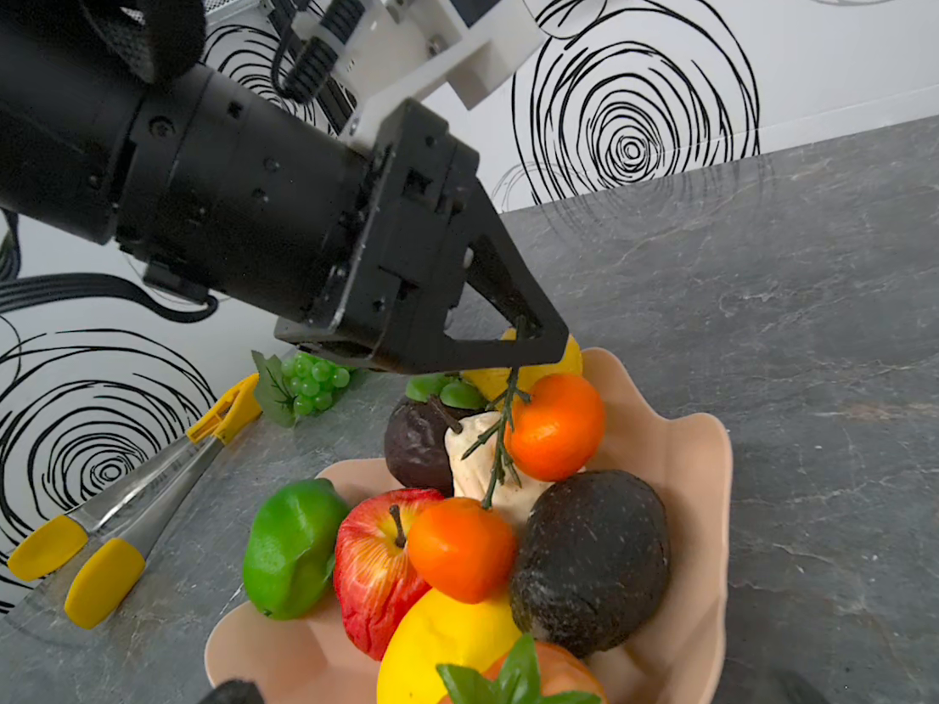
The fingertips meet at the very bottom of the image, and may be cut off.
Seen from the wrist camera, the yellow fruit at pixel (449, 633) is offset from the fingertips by 2cm left.
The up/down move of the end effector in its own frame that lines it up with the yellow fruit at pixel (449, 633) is 9cm down.
